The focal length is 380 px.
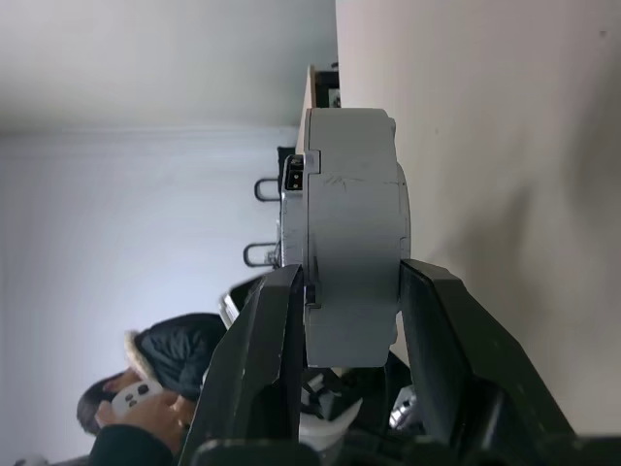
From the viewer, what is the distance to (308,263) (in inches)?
3.87

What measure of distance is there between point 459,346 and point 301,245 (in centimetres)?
4.6

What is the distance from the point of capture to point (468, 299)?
0.246ft

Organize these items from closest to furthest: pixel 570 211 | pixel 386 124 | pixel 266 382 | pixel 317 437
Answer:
1. pixel 266 382
2. pixel 386 124
3. pixel 570 211
4. pixel 317 437

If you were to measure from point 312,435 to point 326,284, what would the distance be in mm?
154

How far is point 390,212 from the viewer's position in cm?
9.8

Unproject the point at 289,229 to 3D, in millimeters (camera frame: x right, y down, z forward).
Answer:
(-4, -1, 99)

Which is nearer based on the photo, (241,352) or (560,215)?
(241,352)

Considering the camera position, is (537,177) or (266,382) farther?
(537,177)

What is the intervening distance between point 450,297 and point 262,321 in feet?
0.122

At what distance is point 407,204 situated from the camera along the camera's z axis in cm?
10.0

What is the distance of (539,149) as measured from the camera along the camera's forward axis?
17.6 cm

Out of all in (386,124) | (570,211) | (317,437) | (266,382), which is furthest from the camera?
(317,437)

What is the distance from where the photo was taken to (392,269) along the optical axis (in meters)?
0.098

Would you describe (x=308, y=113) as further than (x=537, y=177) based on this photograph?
No

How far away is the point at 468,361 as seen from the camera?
62mm

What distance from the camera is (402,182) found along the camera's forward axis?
102mm

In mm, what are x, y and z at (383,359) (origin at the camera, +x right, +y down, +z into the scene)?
(24, 38, 115)

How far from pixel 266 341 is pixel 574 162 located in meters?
0.154

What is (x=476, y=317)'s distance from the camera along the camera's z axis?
0.070m

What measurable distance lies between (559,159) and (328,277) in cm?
12.9

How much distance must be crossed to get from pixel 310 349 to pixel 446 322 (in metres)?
0.054

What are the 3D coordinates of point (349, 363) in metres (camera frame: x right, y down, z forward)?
(0.013, 0.040, 0.117)
